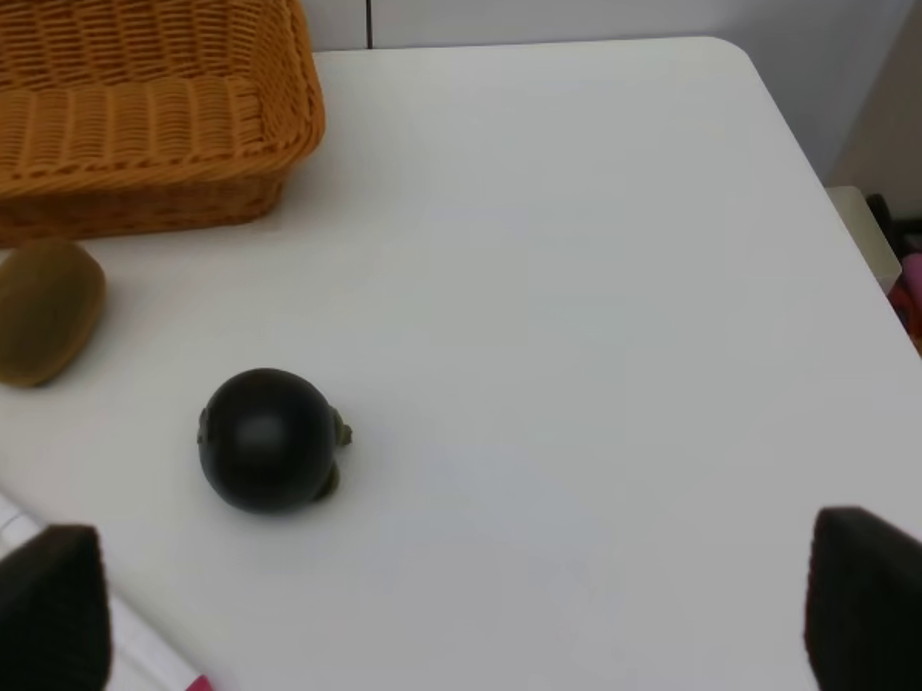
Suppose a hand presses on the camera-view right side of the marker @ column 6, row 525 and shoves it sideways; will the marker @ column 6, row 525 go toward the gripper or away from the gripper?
away from the gripper

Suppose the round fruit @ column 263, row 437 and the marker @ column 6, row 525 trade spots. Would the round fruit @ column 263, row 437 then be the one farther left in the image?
yes

